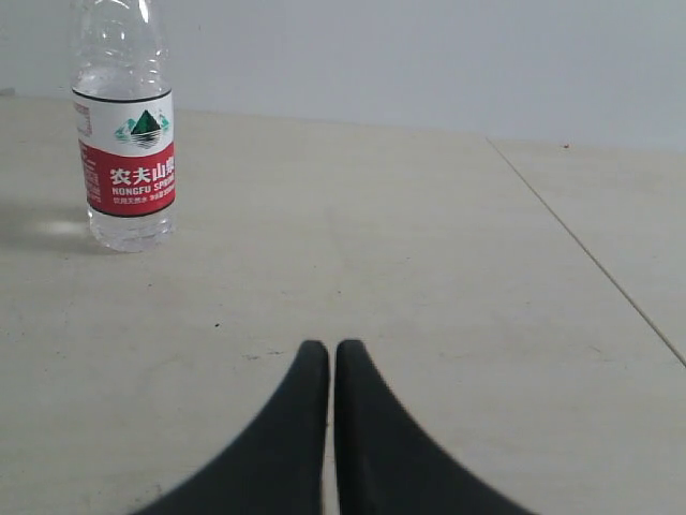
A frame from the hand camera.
Between the spot at pixel (139, 433) and the spot at pixel (588, 145), the nearer to the camera turns out to be the spot at pixel (139, 433).
The spot at pixel (677, 55) and the spot at pixel (338, 399) are 74.6 centimetres apart.
distance from the spot at pixel (422, 131) to the spot at pixel (139, 433) is roughly 51.7 centimetres
Relative to the camera, the spot at pixel (338, 399) sits at a depth of 10.6 centimetres.
A string stretched from the spot at pixel (555, 158) to the spot at pixel (588, 145) would measure 8.7 centimetres.
